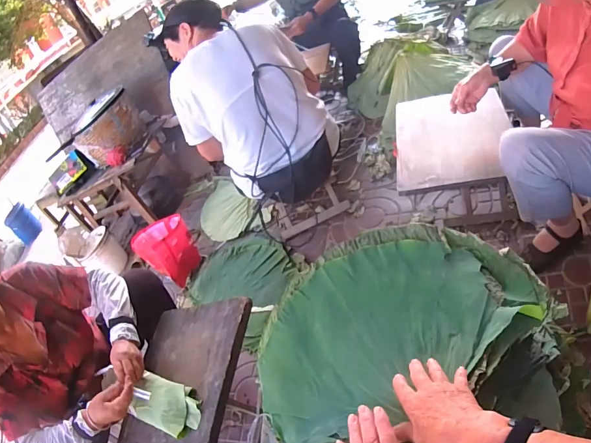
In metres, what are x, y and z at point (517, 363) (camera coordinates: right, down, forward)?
(0.310, 0.197, 0.474)

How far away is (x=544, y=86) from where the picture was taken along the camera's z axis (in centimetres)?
96.4

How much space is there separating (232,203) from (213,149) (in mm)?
574

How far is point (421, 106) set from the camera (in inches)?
48.05

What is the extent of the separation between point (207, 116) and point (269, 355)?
77.6 cm

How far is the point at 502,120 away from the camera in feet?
3.42

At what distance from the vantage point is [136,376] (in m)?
0.78

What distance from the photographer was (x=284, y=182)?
4.049ft

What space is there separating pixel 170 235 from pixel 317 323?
1.09 meters

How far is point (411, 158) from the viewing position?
1.05 m

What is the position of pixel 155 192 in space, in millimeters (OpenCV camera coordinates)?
(-750, -170, 2052)

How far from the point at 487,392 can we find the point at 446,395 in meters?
0.11

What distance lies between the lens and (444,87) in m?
1.46

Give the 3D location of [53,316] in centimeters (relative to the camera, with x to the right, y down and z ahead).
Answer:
(-62.7, 20.6, 86.0)

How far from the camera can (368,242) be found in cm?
64.5

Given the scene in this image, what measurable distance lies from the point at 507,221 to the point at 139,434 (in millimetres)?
1192

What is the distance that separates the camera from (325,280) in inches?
25.08
